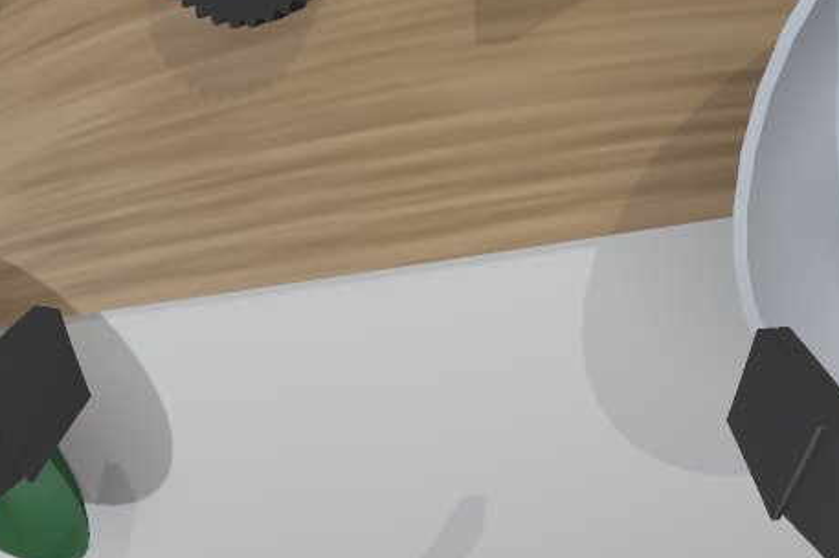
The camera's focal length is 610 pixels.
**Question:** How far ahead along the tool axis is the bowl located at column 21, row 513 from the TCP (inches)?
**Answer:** 2.1 inches

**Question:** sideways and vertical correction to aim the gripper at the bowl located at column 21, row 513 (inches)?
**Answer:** left: 7.1 inches, down: 5.3 inches

